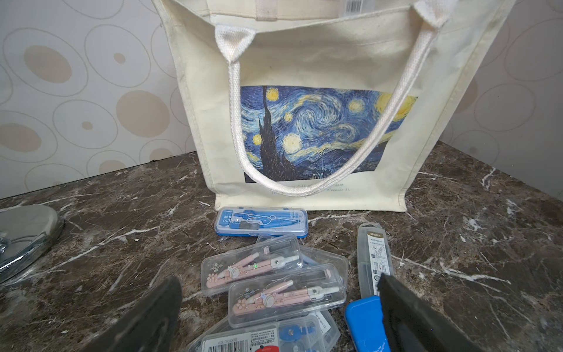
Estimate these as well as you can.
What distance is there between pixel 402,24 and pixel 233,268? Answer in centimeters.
approx. 31.0 cm
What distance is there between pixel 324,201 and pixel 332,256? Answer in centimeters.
approx. 10.3 cm
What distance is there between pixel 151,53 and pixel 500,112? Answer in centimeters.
approx. 81.5 cm
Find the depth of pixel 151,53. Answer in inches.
approx. 16.2 in
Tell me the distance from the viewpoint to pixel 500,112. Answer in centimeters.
approx. 47.9 cm
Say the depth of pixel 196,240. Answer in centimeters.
approx. 32.7 cm
